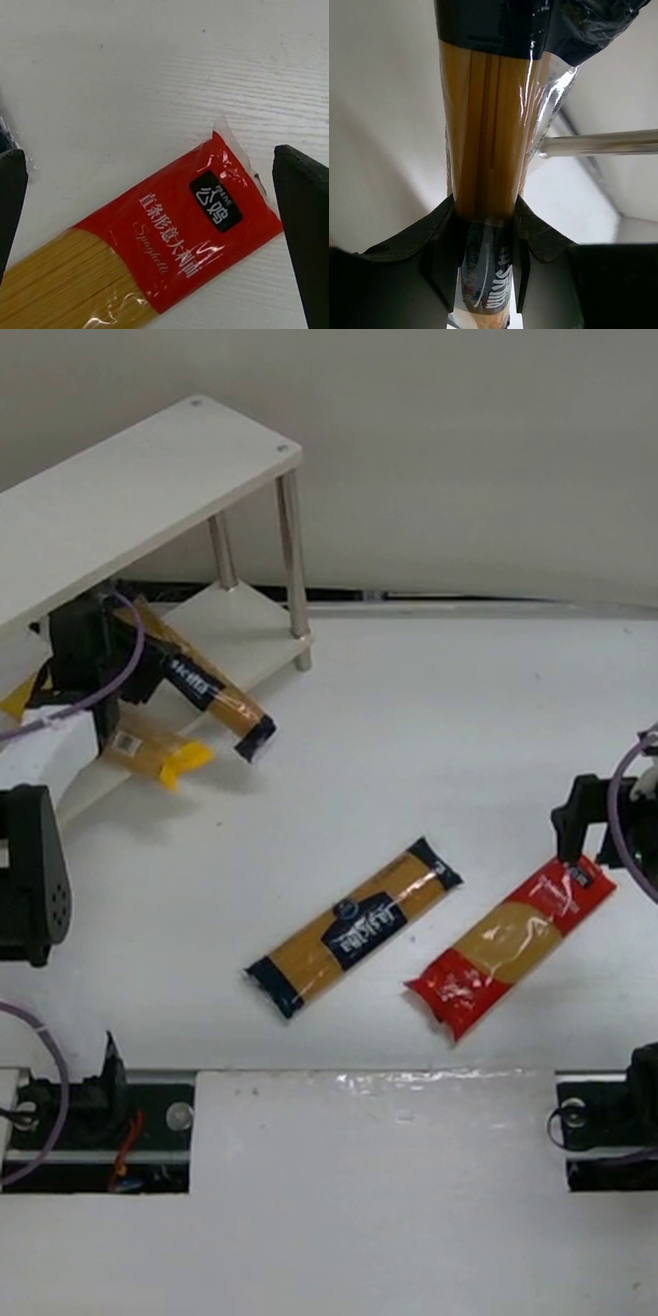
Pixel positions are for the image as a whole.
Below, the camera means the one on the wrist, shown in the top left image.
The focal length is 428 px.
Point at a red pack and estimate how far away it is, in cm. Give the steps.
Location: (172, 239)
Edge pixels: (88, 216), (155, 316)
Apparent span = sqrt((155 - 88)^2 + (316 - 216)^2) = 120 px
Real span: about 8.0 cm
Depth = focal length * real span / apparent span = 428 * 8.0 / 120 = 28.5 cm
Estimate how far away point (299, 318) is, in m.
0.29
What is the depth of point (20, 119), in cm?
35.3
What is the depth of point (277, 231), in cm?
28.8
